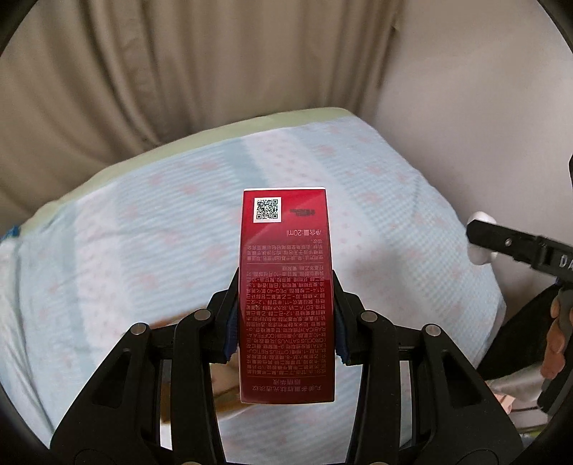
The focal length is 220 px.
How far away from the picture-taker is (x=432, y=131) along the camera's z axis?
26.44 inches

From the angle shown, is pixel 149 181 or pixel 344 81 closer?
pixel 149 181

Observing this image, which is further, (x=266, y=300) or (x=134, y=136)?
(x=134, y=136)

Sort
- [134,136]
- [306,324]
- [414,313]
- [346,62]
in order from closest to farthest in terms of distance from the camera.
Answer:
[306,324]
[414,313]
[134,136]
[346,62]

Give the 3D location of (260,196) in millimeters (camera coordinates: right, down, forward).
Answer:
(-12, -13, 100)

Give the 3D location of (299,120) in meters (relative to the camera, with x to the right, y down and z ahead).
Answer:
(0.052, -0.405, 0.788)

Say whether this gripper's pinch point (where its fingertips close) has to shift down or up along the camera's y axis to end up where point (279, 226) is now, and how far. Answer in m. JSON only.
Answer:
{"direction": "up", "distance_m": 0.034}

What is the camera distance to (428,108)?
25.10 inches

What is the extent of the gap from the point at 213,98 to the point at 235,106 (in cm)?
8.4

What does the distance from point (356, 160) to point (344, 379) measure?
25.86 inches

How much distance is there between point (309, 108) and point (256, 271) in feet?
2.937

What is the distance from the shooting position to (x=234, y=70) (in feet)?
1.813

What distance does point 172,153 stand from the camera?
2.104 feet

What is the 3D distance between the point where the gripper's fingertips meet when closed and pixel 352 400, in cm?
41.6

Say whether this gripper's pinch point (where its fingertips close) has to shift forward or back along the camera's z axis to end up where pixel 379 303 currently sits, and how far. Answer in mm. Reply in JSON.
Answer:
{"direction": "forward", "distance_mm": 337}

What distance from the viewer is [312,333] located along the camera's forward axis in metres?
0.081

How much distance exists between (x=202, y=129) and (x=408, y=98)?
2.732 feet

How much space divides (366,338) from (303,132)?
2.555 feet

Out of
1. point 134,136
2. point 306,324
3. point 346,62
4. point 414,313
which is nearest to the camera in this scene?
point 306,324

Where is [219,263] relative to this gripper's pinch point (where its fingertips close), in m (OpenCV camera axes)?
(-0.153, 0.055, 0.354)

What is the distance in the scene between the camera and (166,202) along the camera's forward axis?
56.1 cm

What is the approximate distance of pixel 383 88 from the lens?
0.791 meters

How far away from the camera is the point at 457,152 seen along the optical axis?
0.605 meters

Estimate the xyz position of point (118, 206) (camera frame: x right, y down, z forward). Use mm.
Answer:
(-516, -57, 533)

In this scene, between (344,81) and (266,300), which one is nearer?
(266,300)

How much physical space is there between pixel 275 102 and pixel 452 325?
929mm

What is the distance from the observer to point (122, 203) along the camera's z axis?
0.540 meters
